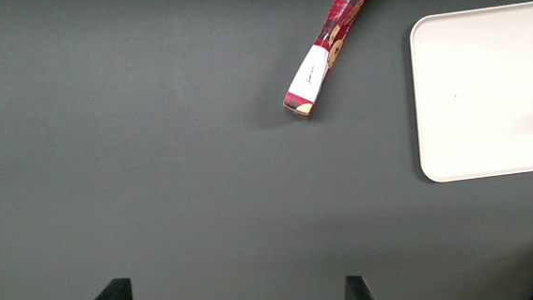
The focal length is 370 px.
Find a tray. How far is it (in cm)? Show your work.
Location: (487, 63)
Edge pixels: (484, 8), (499, 174)
Apparent span = √((499 - 484)² + (174 - 8)²) = 167 px
Physical span ≈ 26.5 cm
Depth = focal length × physical span / apparent span = 370 × 26.5 / 167 = 58.7 cm
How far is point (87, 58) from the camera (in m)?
0.59
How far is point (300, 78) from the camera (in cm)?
53.5
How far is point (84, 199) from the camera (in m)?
0.61
